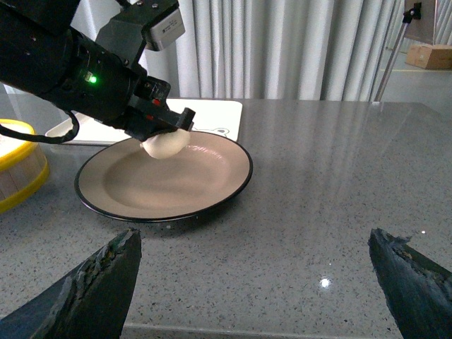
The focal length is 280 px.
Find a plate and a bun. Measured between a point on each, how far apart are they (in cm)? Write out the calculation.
Plate: at (212, 183), depth ≈ 37.9 cm
Bun: at (165, 144), depth ≈ 30.6 cm
Difference across the image ≈ 6.6 cm
Depth difference = 37.9 − 30.6 = 7.3 cm
Distance = √(difference across the image² + depth difference²) = √(6.6² + 7.3²) = 9.8 cm
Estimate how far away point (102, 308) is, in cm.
7.7
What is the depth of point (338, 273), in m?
0.277
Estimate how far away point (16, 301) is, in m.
0.253
